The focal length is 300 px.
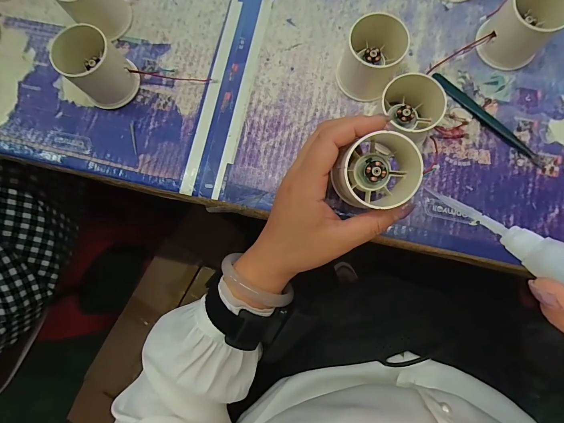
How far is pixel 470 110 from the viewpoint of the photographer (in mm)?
285

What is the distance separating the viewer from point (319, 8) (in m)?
0.308

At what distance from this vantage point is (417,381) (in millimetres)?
277

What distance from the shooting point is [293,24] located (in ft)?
1.010

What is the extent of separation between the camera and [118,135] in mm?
296

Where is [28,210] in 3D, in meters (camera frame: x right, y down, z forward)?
(-0.378, -0.001, 0.446)

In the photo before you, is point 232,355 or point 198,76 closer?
point 232,355

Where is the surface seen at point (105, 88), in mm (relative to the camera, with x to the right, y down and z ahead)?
(-167, -117, 284)

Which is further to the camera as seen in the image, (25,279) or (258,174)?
(25,279)

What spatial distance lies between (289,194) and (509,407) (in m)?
0.277

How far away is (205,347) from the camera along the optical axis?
249 mm

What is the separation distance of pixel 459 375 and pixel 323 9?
0.387m

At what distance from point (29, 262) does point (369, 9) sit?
552 millimetres

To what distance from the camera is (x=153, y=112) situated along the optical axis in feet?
0.982

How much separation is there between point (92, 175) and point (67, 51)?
0.111 metres

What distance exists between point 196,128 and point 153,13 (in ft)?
0.456

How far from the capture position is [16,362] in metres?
0.499

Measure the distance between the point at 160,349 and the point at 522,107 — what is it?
40.4 centimetres

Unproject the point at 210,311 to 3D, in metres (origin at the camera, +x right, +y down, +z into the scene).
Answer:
(-0.063, 0.087, 0.260)

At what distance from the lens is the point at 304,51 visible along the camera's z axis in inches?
11.95

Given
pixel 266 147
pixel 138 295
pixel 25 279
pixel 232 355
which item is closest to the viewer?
pixel 232 355

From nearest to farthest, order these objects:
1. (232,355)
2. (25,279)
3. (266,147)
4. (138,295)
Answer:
(232,355)
(266,147)
(25,279)
(138,295)
